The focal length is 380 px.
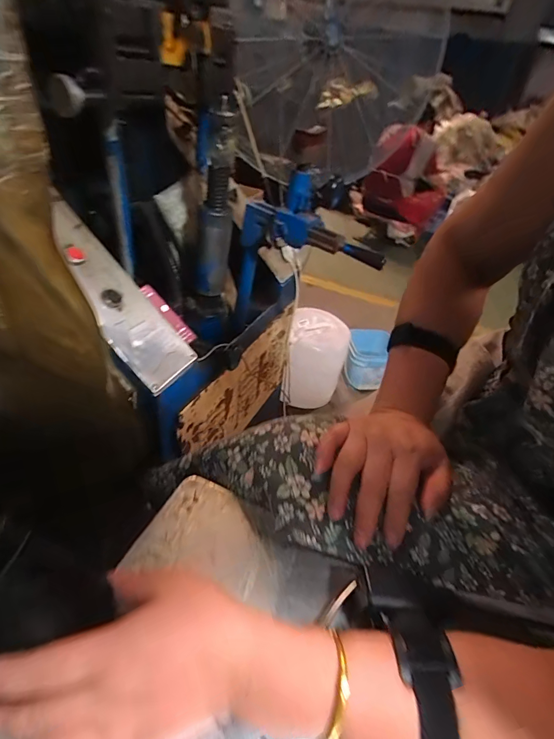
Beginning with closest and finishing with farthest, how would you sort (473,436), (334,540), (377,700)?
(377,700)
(334,540)
(473,436)

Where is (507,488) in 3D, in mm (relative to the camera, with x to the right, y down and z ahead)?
(214, 110, 353)

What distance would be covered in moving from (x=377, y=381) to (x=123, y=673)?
1586mm

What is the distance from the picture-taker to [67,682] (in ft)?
0.703

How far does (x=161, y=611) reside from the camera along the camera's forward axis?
236 millimetres

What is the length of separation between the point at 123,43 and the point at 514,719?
2.750ft

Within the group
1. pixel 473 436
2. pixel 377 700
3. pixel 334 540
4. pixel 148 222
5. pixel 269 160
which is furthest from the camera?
pixel 269 160

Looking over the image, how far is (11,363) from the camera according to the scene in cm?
68.5

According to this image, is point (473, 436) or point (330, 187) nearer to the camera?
point (473, 436)

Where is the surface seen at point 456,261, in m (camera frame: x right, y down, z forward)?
(0.189, -0.114, 0.398)

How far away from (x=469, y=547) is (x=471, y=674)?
3.76 inches

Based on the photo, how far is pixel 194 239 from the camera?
37.24 inches

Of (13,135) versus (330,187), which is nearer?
(13,135)

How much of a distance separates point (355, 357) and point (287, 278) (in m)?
0.696

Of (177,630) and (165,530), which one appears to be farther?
(165,530)

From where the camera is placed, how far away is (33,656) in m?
0.218

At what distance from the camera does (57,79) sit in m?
0.513

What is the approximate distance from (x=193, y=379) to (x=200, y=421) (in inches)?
4.77

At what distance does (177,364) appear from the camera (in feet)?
2.329

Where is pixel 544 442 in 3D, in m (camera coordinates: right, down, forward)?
(0.191, 0.052, 0.271)

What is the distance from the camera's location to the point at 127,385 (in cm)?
66.1

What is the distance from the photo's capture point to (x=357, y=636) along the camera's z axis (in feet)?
0.824

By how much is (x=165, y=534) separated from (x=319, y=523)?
137 millimetres
